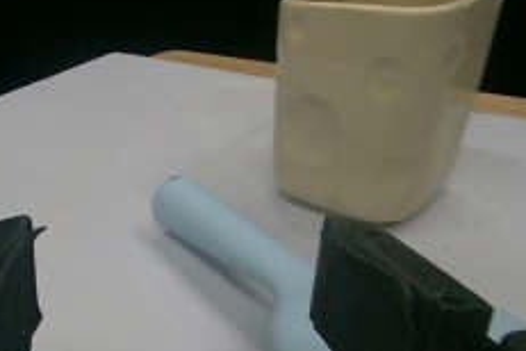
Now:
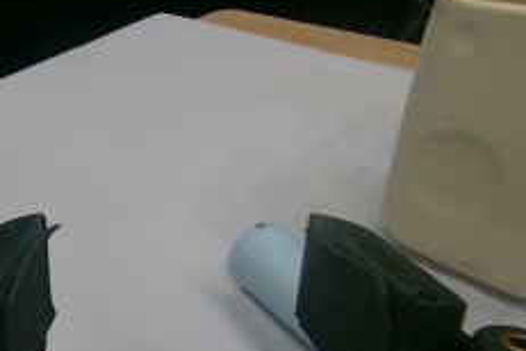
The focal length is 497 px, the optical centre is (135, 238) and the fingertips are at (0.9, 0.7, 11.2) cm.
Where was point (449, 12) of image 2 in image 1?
[287, 11]
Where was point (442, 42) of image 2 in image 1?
[286, 32]
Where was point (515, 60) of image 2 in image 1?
[329, 39]
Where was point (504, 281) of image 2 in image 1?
[357, 209]
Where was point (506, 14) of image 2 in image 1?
[318, 8]
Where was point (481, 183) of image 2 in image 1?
[327, 132]
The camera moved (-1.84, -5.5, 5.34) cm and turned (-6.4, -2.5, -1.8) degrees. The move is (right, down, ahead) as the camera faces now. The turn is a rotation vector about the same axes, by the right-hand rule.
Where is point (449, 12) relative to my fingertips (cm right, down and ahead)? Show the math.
In image 1: (287, 11)
Lens distortion: small
Corrected for the turn = (287, 11) rotated by (6.4, 2.5, 1.8) degrees = (330, -58)
Shift in x = 330 - 449 = -119 px
Pixels from centre = 330 - 135 = 195 px
Depth = (focal length · move right - pixels from centre · move ahead) / shift = (497 · (-1.84) - 195 · 5.34) / (-119) = (-914.48 - 1041.3) / (-119) = -1955.78 / (-119) = 16.4 cm
Right of the camera ≈ 10.5 cm
Down from the camera ≈ -7.6 cm
Offset = (right, down, depth) - fingertips = (10.5, -7.6, 16.4) - (0.9, 0.7, 11.2) = (9.6, -8.3, 5.2) cm
Would closing now pinch that exact spot? no
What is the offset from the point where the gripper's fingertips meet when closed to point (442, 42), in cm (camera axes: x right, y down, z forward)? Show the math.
In image 1: (286, 32)
Lens distortion: small
Corrected for the turn = (286, 32) rotated by (6.4, 2.5, 1.8) degrees = (327, -35)
Shift in x = 327 - 442 = -115 px
Pixels from centre = 327 - 135 = 192 px
Depth = (focal length · move right - pixels from centre · move ahead) / shift = (497 · (-1.84) - 192 · 5.34) / (-115) = (-914.48 - 1025.28) / (-115) = -1939.76 / (-115) = 16.9 cm
Right of the camera ≈ 10.6 cm
Down from the camera ≈ -6.8 cm
Offset = (right, down, depth) - fingertips = (10.6, -6.8, 16.9) - (0.9, 0.7, 11.2) = (9.7, -7.5, 5.7) cm
Would closing now pinch that exact spot? no
